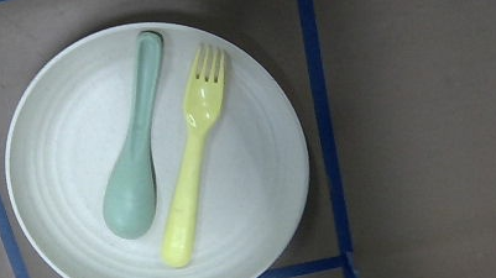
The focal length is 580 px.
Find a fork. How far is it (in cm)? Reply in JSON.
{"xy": [202, 106], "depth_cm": 38.5}
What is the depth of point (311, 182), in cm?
42.0
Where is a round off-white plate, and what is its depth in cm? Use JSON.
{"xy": [67, 131], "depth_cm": 40.0}
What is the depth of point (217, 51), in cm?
38.3
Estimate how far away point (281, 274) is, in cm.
44.4
